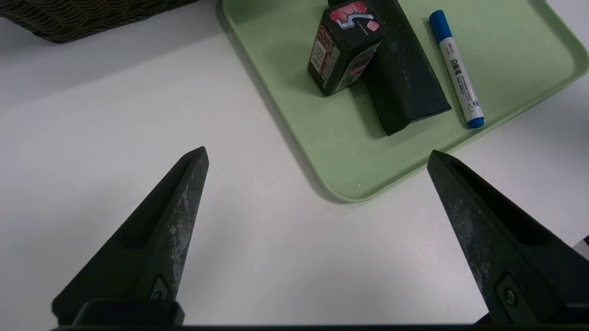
How far would I have to move to get from point column 89, row 286 to point column 184, row 110 in a straight line?
a) 12 cm
b) 25 cm
c) 49 cm
d) 6 cm
b)
what depth is point column 328, row 286 at
a) 54 cm
b) 26 cm
b)
Camera-to-point column 89, row 286 range?
a) 4 cm
b) 6 cm
b)
What is the distance between the camera and point column 184, row 110?
a) 50 cm
b) 9 cm
c) 16 cm
d) 29 cm
d)
Give an estimate of the distance between point column 328, row 286 and point column 409, row 299.
a) 72 cm
b) 34 cm
c) 16 cm
d) 8 cm
d)
Is the camera more than 40 cm away from point column 120, row 220?
a) No
b) Yes
a)
Tell me which of point column 487, row 270 and point column 409, row 299 is more distant from the lens.
a) point column 409, row 299
b) point column 487, row 270
a)
